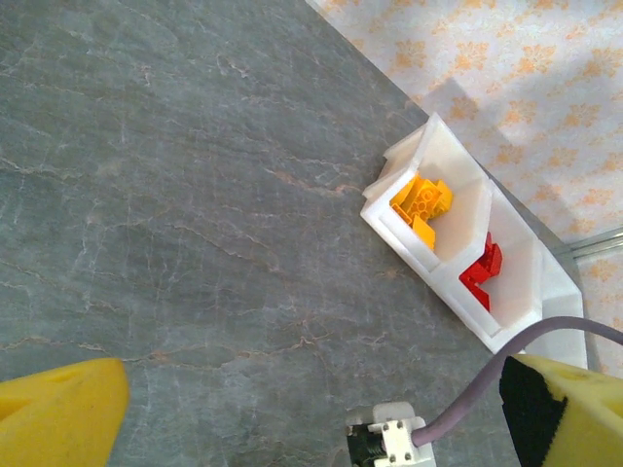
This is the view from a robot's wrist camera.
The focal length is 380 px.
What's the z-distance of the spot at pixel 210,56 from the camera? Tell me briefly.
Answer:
The spot at pixel 210,56 appears at a camera distance of 0.391 m.
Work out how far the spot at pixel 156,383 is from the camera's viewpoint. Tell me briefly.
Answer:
From where the picture was taken, the spot at pixel 156,383 is about 0.253 m away.
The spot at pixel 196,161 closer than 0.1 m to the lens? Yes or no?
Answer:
No.
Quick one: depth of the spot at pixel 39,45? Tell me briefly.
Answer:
The spot at pixel 39,45 sits 0.286 m from the camera.
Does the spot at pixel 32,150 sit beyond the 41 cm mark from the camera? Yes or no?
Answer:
No.
